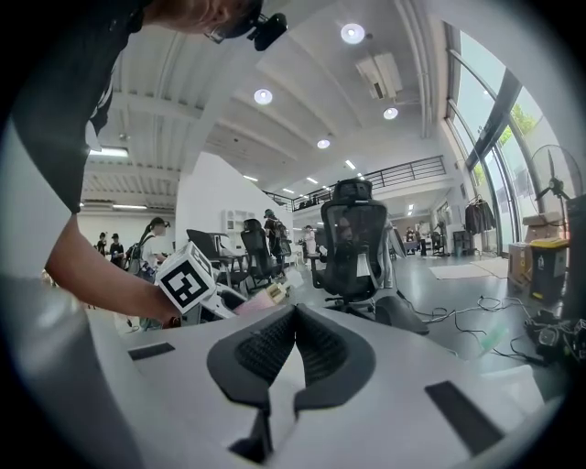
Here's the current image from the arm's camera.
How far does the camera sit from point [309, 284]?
I'd say 281 centimeters.
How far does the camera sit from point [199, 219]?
I'd say 290 centimeters.
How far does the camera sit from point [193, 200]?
I'd say 276 centimeters.
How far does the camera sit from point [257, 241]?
I'd say 200 centimeters.
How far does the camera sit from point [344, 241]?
I'd say 98 centimeters.
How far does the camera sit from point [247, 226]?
I'd say 201 centimeters.
